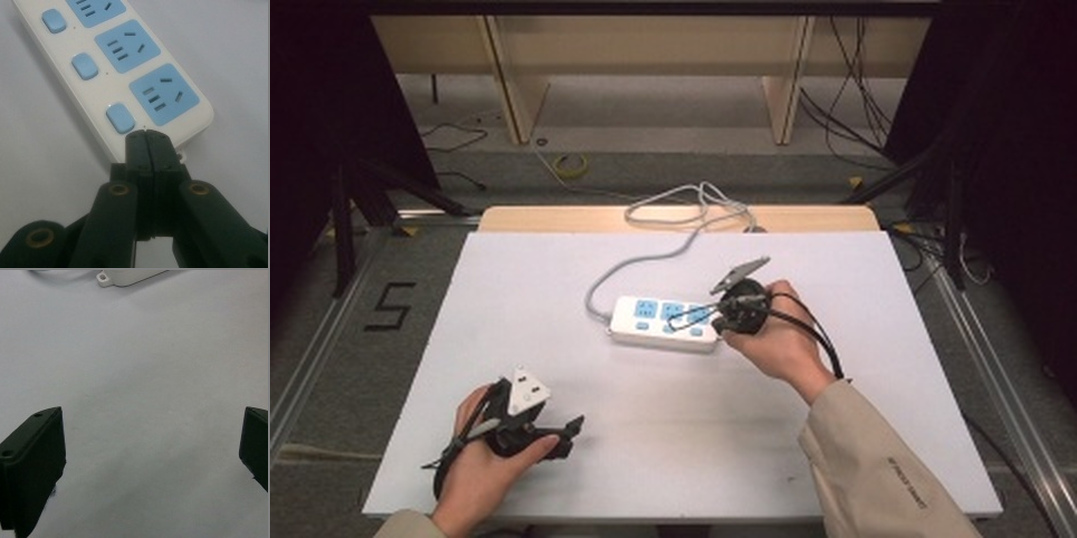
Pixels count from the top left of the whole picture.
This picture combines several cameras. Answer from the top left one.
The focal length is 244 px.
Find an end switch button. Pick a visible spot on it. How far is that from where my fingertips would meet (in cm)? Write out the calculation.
Where the fingertips would meet: at (142, 148), depth ≈ 11.2 cm
End switch button: at (121, 118), depth ≈ 14.7 cm
Ahead = object depth - fingertip depth = 14.7 - 11.2 = 3.5 cm
Right of the fingertips ≈ -1.0 cm
Down from the fingertips ≈ -1.6 cm
Total distance = sqrt(ahead^2 + right^2 + down^2) = sqrt(3.5^2 + (-1.0)^2 + (-1.6)^2) = 4.0 cm
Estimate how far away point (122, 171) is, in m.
0.087
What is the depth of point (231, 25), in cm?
21.3
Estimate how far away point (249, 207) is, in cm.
16.4
